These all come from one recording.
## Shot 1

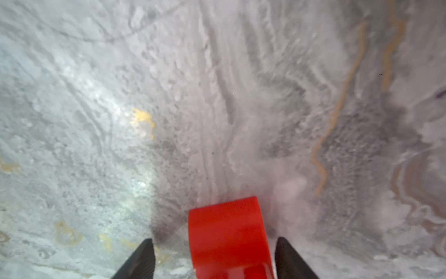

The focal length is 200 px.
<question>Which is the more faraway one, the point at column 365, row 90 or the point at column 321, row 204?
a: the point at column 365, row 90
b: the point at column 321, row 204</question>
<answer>b</answer>
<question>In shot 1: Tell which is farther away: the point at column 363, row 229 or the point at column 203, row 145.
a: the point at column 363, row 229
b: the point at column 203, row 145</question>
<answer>a</answer>
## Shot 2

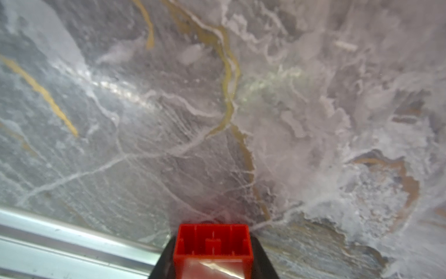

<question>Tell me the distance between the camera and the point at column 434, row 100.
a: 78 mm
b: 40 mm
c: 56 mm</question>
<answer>a</answer>
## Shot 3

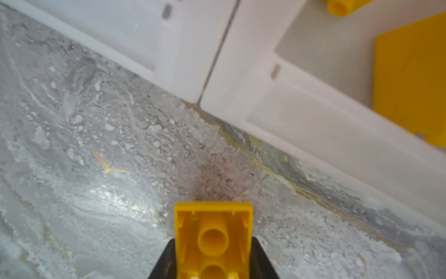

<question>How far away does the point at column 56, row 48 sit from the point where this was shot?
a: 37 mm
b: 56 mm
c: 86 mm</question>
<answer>c</answer>
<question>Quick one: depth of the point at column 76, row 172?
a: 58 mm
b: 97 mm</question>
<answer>b</answer>
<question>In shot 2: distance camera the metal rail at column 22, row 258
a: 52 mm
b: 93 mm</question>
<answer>b</answer>
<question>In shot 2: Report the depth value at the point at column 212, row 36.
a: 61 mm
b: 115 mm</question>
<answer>a</answer>
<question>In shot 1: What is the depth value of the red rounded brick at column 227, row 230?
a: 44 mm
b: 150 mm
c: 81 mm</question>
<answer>c</answer>
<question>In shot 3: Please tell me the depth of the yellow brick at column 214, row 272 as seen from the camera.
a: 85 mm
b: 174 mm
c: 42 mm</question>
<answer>a</answer>
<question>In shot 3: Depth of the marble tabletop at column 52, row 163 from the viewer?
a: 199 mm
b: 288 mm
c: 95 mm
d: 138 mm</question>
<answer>c</answer>
